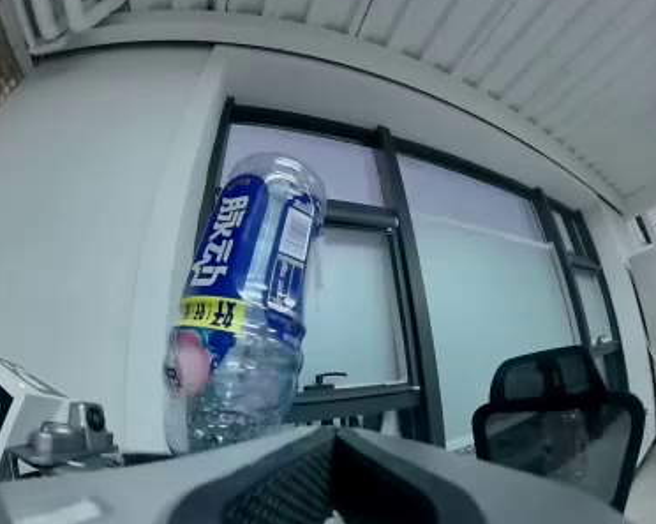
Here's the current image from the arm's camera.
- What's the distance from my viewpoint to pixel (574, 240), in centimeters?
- 216.2 cm
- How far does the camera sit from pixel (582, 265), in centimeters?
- 182.8 cm
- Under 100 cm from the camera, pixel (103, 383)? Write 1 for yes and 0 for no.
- 1
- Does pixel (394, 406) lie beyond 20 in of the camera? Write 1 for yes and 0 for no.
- 1
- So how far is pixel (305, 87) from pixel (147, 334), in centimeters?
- 136.3 cm
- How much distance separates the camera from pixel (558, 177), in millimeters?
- 1844 mm
